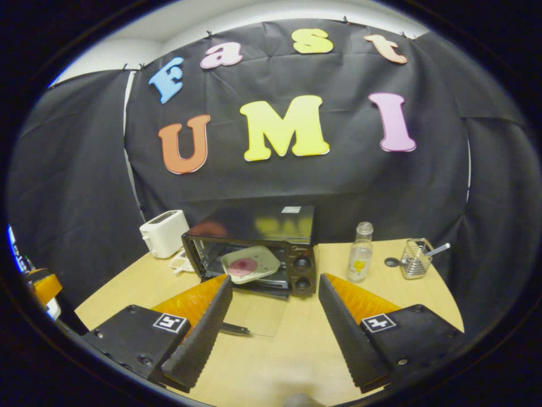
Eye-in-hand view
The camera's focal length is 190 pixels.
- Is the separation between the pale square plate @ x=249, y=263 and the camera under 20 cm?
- No
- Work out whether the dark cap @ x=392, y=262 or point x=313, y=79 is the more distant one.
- Probably point x=313, y=79.
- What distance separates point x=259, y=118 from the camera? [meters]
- It's roughly 0.704 m from the lens.
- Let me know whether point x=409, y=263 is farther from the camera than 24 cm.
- Yes
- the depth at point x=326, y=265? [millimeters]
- About 518 mm.
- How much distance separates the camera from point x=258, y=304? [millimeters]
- It's 391 mm away.
